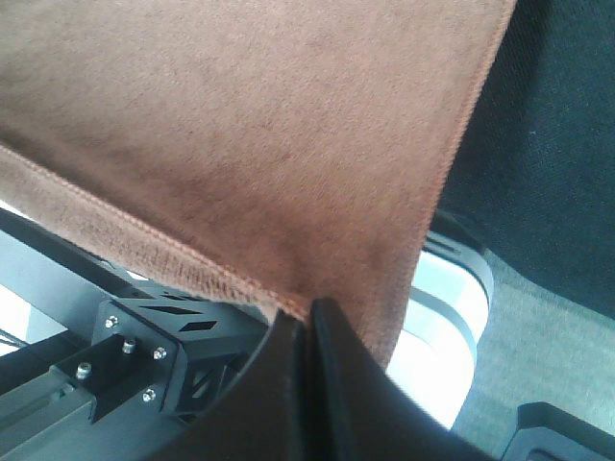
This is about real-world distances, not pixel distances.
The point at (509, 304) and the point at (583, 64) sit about 35.8 inches from each other.
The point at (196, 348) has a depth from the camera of 15.4 inches.
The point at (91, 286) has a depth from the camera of 18.7 inches.
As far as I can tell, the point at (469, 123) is 10.9 inches from the camera.
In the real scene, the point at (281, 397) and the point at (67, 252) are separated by 19.2 inches, point to point.
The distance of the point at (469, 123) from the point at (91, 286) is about 15.1 inches.
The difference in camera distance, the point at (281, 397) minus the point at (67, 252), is -16.6 inches.
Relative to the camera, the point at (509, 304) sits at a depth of 41.8 inches.
